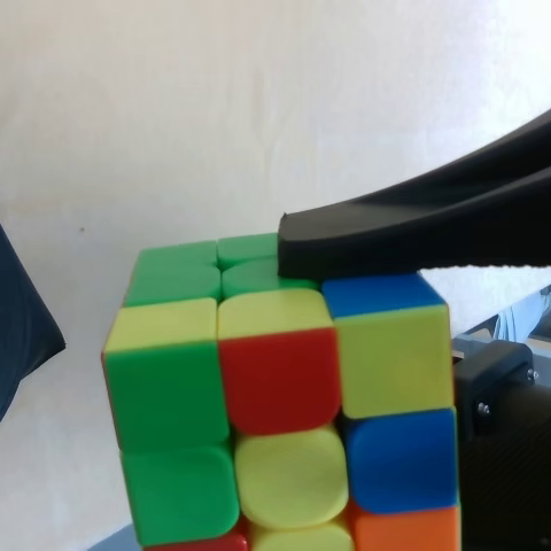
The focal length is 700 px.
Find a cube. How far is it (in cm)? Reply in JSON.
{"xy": [392, 320], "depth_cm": 11.3}
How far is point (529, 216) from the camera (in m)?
0.12
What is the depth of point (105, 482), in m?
0.40
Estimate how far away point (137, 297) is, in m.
0.13
